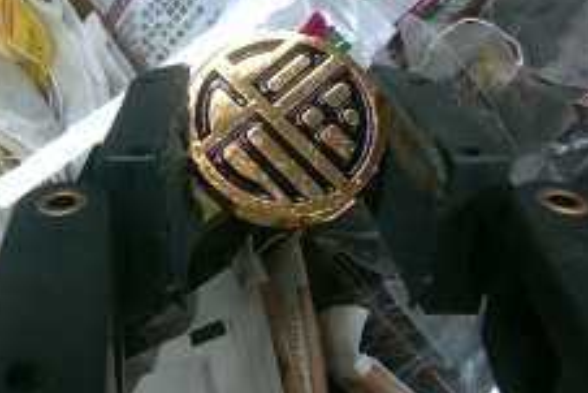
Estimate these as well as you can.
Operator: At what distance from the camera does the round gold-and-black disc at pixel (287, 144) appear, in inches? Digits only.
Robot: 3.7
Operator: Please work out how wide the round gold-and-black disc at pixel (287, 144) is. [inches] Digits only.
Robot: 1.3
